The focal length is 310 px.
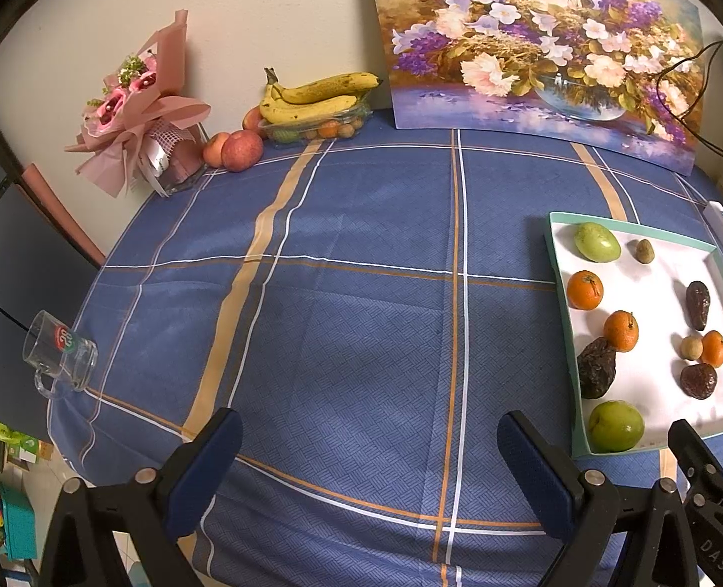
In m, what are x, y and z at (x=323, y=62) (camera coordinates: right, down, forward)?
(-0.070, -0.424, 0.441)

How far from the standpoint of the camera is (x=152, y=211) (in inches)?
19.79

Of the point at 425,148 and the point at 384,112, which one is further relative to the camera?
the point at 384,112

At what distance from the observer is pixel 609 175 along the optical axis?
311 millimetres

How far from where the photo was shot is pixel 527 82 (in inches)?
13.03

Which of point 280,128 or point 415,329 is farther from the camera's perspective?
point 280,128

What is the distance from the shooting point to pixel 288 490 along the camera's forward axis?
193mm

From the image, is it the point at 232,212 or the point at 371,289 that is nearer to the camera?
the point at 371,289

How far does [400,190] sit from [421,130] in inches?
6.71

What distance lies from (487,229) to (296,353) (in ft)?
0.743

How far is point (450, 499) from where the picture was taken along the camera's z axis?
0.171 m

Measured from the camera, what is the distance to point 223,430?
83 mm

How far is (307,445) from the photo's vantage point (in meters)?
0.214

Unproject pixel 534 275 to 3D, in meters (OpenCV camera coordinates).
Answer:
(0.163, -0.020, 0.258)

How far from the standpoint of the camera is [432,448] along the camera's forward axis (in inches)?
7.72

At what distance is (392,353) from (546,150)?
381 mm

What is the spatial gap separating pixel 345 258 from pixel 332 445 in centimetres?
18.1

